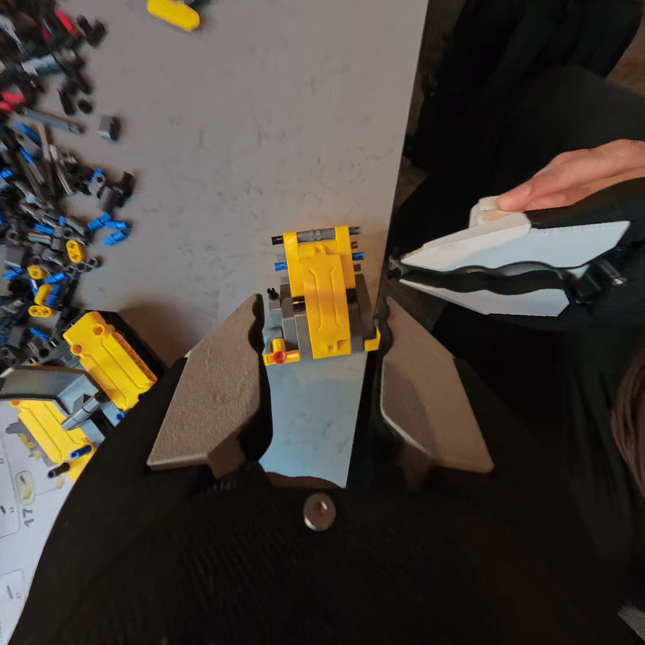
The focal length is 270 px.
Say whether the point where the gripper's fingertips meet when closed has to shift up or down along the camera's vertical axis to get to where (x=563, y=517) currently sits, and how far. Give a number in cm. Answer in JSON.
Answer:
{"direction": "down", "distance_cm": 5.3}

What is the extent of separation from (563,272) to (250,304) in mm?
186

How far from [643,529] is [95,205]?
1.800ft

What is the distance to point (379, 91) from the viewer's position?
188 millimetres

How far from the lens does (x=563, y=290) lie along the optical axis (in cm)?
15.5

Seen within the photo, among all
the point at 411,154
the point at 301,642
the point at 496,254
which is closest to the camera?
the point at 301,642

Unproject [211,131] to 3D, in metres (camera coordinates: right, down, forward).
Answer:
(-0.079, -0.135, 0.191)

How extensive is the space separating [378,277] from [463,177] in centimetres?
33.9

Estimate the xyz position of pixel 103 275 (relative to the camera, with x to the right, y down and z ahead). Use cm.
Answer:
(-15.5, -3.3, 19.1)

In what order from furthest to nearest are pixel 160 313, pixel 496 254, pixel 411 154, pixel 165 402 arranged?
1. pixel 411 154
2. pixel 160 313
3. pixel 496 254
4. pixel 165 402

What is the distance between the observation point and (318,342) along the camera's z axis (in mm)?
158

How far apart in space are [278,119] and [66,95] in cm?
15.2

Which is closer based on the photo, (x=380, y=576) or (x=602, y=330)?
(x=380, y=576)

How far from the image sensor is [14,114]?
0.640 ft

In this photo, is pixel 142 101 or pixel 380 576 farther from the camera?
pixel 142 101

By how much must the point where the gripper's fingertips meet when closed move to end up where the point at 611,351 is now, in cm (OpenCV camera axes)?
(30.4, 4.5, 13.2)

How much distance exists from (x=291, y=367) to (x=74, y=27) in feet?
0.936

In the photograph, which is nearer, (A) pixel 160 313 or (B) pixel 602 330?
(A) pixel 160 313

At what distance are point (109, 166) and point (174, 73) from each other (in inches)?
3.19

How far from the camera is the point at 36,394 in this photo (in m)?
0.146

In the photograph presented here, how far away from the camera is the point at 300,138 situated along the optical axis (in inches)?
7.44

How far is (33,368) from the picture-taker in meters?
0.131

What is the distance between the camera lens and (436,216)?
0.458m

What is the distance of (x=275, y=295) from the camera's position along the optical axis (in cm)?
16.3

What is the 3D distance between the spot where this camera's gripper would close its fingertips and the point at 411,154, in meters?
0.871

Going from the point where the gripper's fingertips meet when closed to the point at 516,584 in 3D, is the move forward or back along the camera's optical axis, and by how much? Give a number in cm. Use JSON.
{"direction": "back", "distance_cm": 11.1}

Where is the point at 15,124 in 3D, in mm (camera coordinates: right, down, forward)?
(-221, -142, 195)
